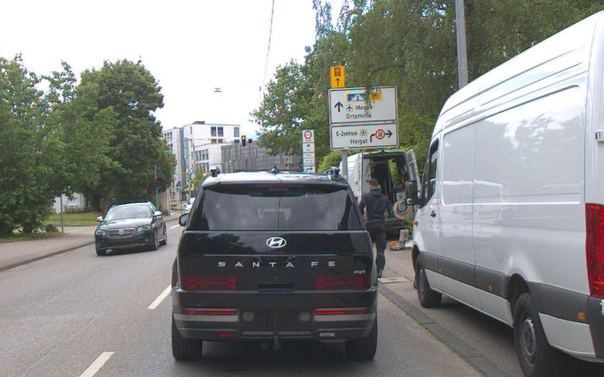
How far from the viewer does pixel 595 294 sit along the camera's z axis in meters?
5.24

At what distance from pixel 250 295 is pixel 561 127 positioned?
8.88 feet

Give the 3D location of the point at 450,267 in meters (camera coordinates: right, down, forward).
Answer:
(1.68, 0.85, 9.27)

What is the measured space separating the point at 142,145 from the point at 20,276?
41505mm

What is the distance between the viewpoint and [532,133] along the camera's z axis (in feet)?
21.2

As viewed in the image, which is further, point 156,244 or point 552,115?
point 156,244

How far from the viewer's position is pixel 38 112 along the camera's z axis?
3305 centimetres

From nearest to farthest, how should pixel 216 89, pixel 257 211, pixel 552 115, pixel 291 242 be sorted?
pixel 552 115, pixel 291 242, pixel 257 211, pixel 216 89

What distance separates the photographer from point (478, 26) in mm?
20720

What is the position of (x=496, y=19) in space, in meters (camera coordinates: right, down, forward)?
(4.60, -3.82, 19.40)

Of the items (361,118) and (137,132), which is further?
(137,132)

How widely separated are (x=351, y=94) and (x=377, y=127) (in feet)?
3.96

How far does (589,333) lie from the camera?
546cm

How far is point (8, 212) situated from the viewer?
111 ft

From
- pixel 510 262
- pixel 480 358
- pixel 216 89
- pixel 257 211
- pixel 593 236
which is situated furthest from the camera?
pixel 216 89

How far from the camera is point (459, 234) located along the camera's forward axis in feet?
28.6

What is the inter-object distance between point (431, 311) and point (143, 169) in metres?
51.8

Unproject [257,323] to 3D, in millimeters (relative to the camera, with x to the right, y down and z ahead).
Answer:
(-377, 1077, 6789)

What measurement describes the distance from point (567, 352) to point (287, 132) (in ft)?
187

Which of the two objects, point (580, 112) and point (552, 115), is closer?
point (580, 112)

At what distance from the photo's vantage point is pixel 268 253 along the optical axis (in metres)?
6.56

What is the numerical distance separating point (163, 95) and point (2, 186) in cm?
2828

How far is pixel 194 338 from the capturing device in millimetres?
6908
